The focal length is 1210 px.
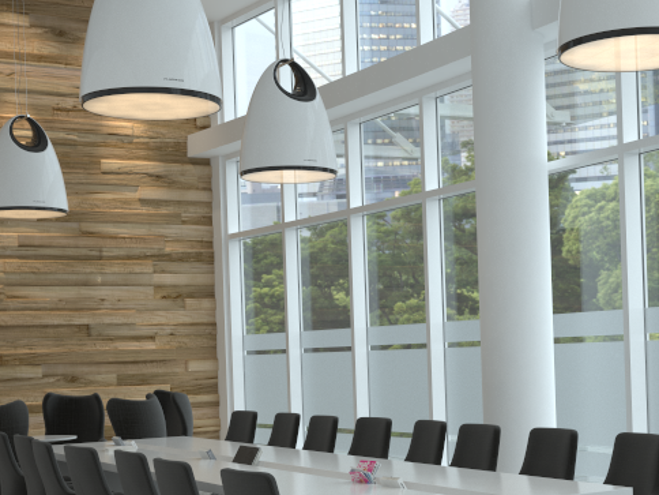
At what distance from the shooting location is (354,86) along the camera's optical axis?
1357 centimetres

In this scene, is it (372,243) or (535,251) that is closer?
(535,251)

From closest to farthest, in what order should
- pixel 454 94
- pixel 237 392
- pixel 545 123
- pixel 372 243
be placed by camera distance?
pixel 545 123
pixel 454 94
pixel 372 243
pixel 237 392

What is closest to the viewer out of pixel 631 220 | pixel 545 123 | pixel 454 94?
pixel 631 220

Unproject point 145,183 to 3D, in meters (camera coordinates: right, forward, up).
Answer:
(-2.48, 16.89, 0.85)

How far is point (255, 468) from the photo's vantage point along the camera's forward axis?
8.15 meters

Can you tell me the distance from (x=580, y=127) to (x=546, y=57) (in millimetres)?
864

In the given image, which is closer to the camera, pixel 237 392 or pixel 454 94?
pixel 454 94

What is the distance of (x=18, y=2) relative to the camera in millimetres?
16411

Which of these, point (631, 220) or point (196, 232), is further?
point (196, 232)

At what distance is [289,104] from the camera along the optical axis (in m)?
10.7

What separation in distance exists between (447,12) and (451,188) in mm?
1911

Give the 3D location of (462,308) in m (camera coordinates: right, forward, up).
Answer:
(1.40, 12.63, -0.64)

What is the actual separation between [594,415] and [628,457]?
3.89 meters

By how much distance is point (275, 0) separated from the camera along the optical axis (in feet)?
52.5

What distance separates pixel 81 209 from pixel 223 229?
75.6 inches

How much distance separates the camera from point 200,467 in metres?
8.42

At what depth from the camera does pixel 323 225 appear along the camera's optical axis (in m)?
15.2

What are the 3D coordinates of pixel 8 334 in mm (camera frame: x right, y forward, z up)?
(-4094, 15960, -1140)

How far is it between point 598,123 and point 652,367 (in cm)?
227

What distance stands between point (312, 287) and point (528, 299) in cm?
529

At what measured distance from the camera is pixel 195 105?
25.8ft

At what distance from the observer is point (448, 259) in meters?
12.9
